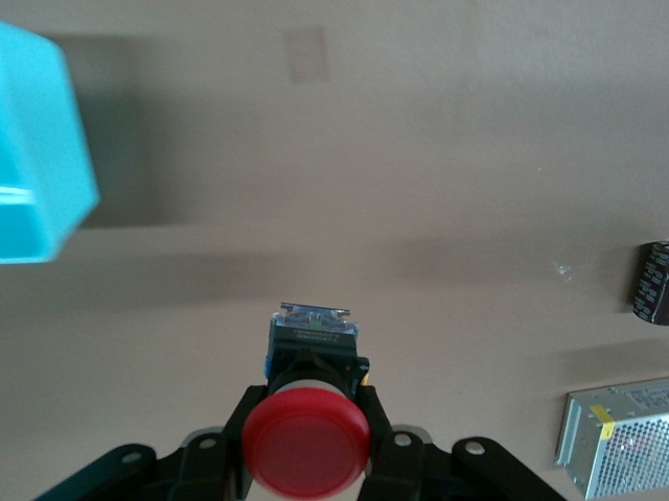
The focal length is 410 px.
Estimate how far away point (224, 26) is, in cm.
22.4
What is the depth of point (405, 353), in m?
0.331
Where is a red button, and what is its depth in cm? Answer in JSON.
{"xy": [305, 442], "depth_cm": 11.4}
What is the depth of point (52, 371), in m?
0.298
